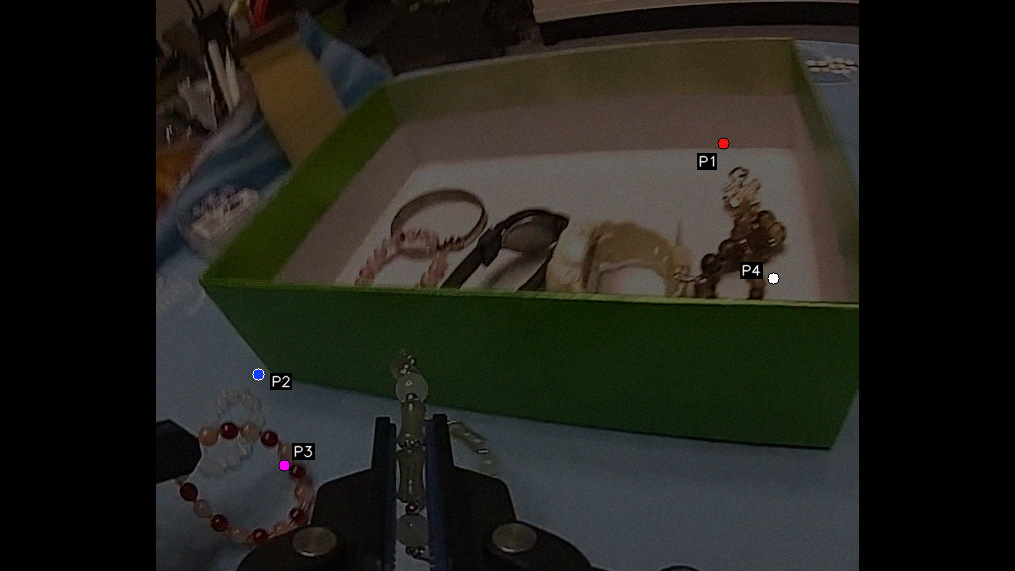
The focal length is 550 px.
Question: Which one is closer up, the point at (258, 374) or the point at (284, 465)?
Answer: the point at (284, 465)

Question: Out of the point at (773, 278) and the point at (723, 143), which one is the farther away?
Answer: the point at (723, 143)

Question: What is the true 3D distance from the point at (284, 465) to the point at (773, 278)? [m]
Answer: ~0.239 m

